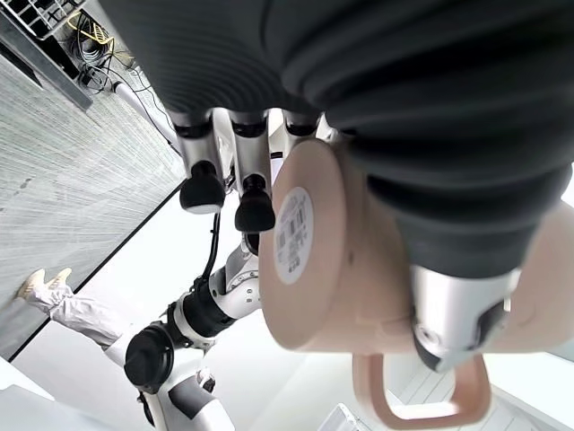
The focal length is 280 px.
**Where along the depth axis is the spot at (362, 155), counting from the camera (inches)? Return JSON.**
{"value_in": 2.8}

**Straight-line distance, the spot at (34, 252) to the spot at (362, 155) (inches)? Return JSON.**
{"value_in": 80.1}

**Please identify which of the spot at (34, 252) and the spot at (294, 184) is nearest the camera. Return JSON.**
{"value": "spot at (294, 184)"}

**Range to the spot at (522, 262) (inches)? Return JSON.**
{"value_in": 2.7}

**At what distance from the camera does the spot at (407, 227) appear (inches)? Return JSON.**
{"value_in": 2.8}

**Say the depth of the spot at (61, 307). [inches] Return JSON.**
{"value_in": 54.4}

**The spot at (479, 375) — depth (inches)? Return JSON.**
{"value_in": 5.4}

